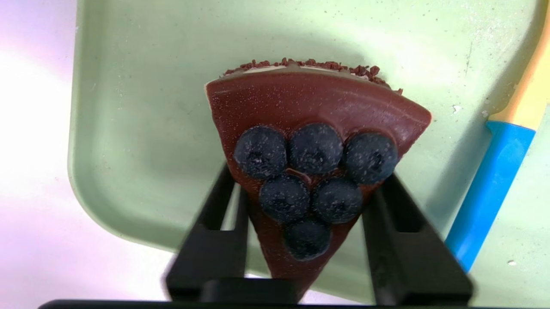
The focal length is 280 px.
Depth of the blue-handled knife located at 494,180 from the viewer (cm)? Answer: 11.7
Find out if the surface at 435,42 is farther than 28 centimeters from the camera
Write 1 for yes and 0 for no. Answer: 0
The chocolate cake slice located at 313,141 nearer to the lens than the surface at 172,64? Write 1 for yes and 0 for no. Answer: 1
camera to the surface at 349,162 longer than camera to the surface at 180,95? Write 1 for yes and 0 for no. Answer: 0
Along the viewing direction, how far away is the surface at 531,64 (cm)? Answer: 11.1
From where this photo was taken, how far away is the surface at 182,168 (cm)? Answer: 14.0
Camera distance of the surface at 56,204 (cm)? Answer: 15.1
